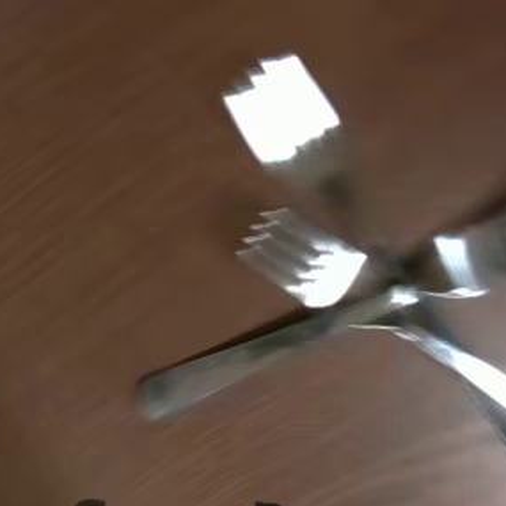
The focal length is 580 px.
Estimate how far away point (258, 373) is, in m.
0.245
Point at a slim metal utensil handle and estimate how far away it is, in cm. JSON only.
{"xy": [190, 380], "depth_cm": 24.7}
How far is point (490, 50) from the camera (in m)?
0.217
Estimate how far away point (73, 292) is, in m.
0.245
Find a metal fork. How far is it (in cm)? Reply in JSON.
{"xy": [297, 249], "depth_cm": 23.5}
